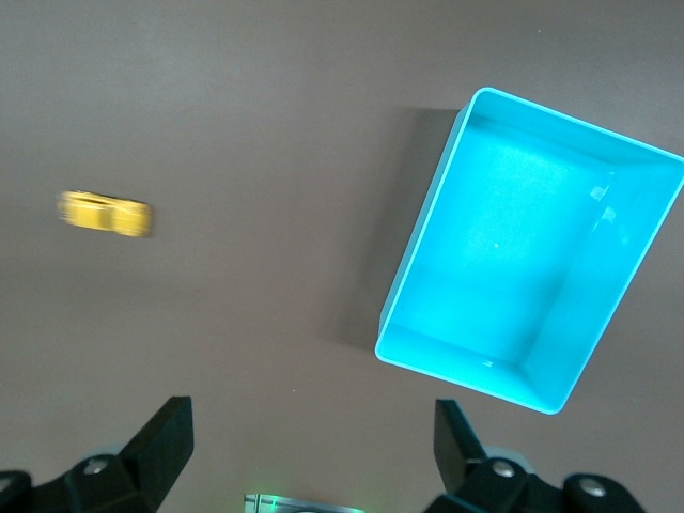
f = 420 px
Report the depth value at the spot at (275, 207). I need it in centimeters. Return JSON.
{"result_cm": 56}
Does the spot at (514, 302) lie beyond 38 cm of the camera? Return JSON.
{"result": true}
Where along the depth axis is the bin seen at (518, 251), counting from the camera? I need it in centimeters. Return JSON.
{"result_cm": 56}
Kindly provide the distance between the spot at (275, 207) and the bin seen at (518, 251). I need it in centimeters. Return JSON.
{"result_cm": 33}
